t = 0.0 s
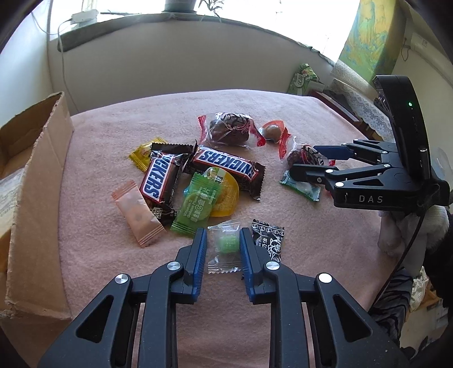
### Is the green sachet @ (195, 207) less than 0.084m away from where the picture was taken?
no

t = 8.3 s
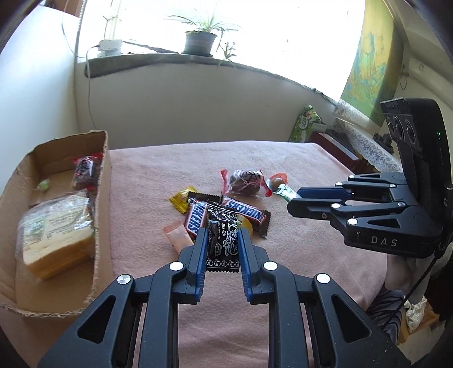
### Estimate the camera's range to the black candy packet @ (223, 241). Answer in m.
0.113m

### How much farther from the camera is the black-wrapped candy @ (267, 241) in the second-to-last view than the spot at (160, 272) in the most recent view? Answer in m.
0.051m

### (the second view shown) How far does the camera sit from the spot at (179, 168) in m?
0.283m

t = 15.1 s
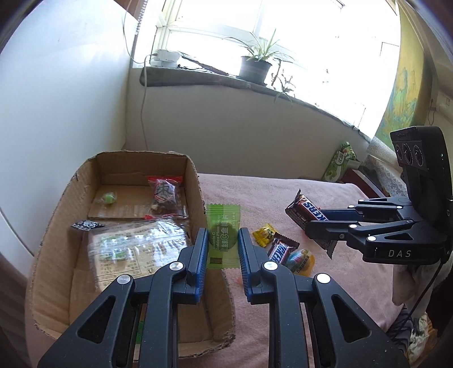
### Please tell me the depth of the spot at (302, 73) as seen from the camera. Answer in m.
1.299m

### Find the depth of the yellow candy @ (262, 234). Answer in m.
0.244m

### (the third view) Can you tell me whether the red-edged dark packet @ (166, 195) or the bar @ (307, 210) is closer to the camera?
the bar

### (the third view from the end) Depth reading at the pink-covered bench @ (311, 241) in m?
0.138m

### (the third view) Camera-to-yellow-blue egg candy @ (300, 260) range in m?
0.207m

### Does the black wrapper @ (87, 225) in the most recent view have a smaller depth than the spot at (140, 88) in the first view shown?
yes

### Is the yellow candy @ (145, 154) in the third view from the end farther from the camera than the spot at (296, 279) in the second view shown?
yes

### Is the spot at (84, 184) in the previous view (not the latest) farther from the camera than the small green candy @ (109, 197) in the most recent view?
no

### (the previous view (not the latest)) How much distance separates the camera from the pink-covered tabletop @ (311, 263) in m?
0.189m

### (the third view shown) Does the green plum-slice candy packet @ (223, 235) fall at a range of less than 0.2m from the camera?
yes

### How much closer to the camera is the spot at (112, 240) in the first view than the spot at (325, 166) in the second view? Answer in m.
0.309m

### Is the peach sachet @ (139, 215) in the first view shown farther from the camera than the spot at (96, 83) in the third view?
no

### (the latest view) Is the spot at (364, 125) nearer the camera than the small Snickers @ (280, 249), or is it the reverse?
the small Snickers @ (280, 249)

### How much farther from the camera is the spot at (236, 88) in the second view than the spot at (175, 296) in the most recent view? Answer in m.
0.633m

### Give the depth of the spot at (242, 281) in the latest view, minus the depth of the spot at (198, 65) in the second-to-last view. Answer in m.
-0.381m

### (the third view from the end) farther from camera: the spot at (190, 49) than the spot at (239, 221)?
yes

